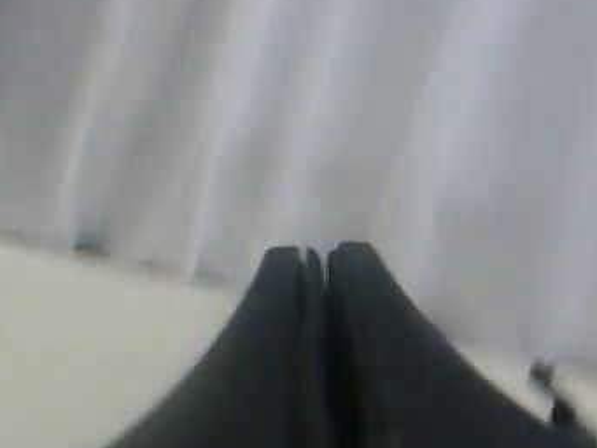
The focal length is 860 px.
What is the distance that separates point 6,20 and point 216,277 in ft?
0.879

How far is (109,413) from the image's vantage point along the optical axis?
54.5 cm

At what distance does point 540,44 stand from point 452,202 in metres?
0.153

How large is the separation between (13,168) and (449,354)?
0.649 metres

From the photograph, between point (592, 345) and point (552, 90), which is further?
point (592, 345)

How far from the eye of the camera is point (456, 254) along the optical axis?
0.764 meters

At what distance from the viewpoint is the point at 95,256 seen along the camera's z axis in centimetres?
71.9

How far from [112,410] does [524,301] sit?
39.7 centimetres

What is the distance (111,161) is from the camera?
689mm

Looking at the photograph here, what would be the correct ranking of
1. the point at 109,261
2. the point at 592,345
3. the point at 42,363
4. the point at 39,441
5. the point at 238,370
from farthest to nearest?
the point at 592,345 → the point at 109,261 → the point at 42,363 → the point at 39,441 → the point at 238,370

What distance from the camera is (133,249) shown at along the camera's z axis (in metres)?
0.717

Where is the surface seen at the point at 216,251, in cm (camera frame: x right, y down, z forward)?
(-6.9, 2.2, 73.4)

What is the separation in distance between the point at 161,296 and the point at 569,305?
1.202ft

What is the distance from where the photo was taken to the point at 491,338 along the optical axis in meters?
0.797

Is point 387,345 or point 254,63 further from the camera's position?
point 254,63

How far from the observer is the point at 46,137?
0.680 metres

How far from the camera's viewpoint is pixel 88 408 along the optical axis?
544 millimetres

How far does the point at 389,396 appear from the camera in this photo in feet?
0.259

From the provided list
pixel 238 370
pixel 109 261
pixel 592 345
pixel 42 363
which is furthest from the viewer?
pixel 592 345

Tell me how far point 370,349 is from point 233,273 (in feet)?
2.162

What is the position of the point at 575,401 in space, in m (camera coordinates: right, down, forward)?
(0.225, 0.143, 0.725)

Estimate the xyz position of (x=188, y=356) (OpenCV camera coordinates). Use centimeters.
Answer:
(-7.8, 9.2, 62.8)

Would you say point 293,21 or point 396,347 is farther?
point 293,21
